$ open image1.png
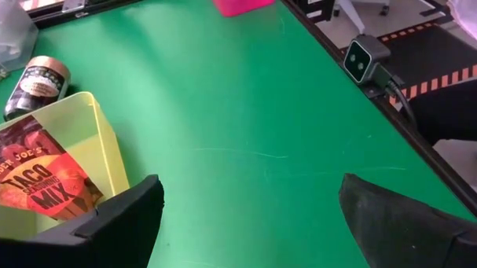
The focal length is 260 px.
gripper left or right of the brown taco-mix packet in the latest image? Right.
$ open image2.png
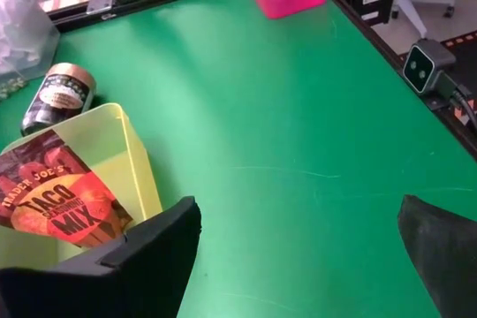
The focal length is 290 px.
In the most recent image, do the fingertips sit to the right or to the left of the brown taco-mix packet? Right.
